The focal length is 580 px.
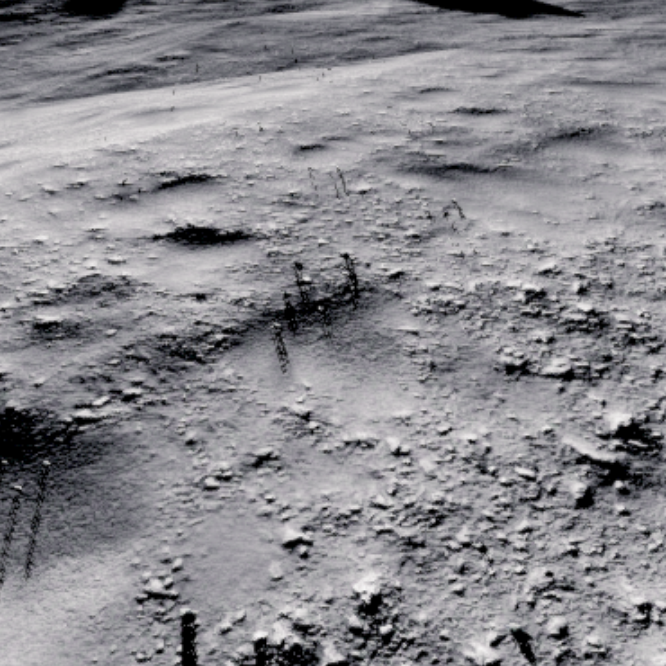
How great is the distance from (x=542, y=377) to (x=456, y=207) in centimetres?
194

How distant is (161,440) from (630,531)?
5.56 ft

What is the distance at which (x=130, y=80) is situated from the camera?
34.1 ft

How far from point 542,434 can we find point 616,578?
0.59 m

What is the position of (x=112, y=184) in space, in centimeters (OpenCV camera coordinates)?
(-182, -122, 448)

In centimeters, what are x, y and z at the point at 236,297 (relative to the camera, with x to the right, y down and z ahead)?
(-54, -21, 319)

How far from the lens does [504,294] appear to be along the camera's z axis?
3.36m

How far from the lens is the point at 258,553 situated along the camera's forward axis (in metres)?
1.98

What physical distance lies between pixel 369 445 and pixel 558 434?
30.4 inches

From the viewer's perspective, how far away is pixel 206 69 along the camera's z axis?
1051cm

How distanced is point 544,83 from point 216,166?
5.10m

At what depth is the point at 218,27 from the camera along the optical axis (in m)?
12.9

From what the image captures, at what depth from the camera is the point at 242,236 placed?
382 cm

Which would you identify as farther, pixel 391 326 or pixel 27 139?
pixel 27 139

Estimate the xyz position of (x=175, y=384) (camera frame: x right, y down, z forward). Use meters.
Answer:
(-0.71, 0.21, 2.59)

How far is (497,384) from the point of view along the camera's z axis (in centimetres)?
273

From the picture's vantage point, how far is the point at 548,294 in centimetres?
338

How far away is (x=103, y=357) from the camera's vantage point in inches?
107

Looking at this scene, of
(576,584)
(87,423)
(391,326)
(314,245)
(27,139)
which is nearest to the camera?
(576,584)

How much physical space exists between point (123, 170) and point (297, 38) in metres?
8.54

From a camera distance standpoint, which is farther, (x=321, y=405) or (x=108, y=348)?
(x=108, y=348)

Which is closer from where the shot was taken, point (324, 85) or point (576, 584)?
point (576, 584)

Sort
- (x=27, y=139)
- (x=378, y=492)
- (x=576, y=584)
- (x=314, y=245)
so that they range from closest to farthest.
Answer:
1. (x=576, y=584)
2. (x=378, y=492)
3. (x=314, y=245)
4. (x=27, y=139)
